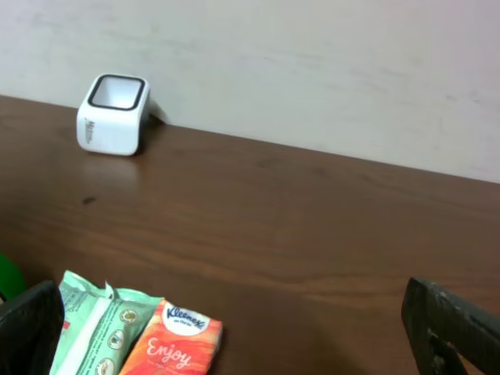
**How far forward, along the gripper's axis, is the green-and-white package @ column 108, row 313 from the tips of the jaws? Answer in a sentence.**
Moving straight along its axis, the tool tip reaches the level of the green-and-white package @ column 108, row 313 after 0.104 m.

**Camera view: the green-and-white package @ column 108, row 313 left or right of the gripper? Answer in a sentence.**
The side of the gripper that the green-and-white package @ column 108, row 313 is on is the left.

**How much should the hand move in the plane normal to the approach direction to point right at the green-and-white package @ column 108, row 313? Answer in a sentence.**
It's 0.083 m left and 0.107 m down in the gripper's frame.

